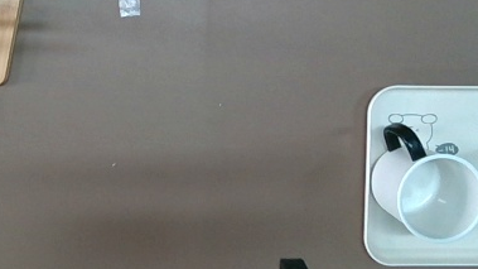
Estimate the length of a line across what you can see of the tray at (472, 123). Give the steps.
True span ≈ 21.9 cm
Opposite edges: (465, 264), (467, 87)
Span in the image = √((467 − 465)² + (264 − 87)²) = 177 px
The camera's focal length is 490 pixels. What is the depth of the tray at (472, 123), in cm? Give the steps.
Distance from the camera = focal length × true span / span in the image = 490 × 21.9 / 177 = 60.6 cm
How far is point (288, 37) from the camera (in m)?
0.585
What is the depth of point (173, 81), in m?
0.586
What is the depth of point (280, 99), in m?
0.589
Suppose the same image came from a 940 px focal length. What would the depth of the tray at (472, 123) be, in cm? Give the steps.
Distance from the camera = focal length × true span / span in the image = 940 × 21.9 / 177 = 116.3 cm
